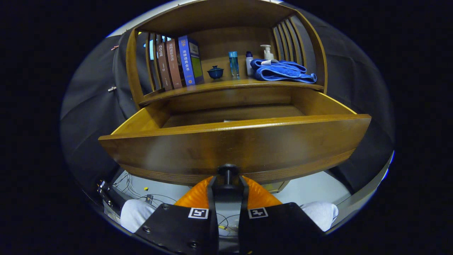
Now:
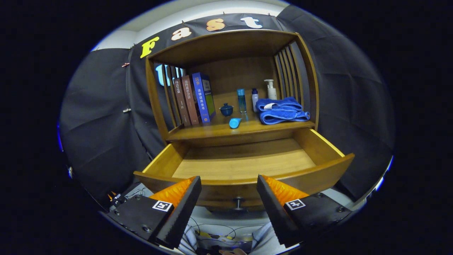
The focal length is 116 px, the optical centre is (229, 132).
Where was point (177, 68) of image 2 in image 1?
[164, 36]
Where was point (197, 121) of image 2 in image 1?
[180, 84]
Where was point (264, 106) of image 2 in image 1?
[262, 62]
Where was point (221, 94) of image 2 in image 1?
[210, 59]
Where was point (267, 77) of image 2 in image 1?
[264, 44]
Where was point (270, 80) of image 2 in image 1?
[267, 46]
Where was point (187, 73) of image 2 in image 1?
[174, 40]
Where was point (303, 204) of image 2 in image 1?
on the gripper
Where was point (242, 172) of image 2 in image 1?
hidden
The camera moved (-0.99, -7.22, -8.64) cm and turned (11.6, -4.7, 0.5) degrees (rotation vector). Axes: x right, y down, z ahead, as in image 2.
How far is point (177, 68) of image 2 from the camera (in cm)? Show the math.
Match in image 1: (164, 36)
Lens distortion: too large to triangulate
Depth by eye: about 49.9 cm
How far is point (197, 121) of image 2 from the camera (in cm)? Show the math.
Match in image 1: (180, 84)
Lens distortion: too large to triangulate
Depth by eye: about 54.1 cm
